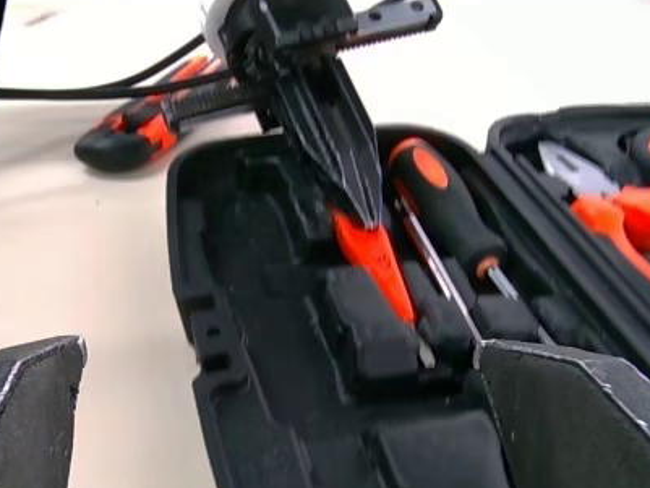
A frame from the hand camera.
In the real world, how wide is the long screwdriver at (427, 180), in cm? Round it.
2cm
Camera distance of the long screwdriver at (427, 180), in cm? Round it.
27cm
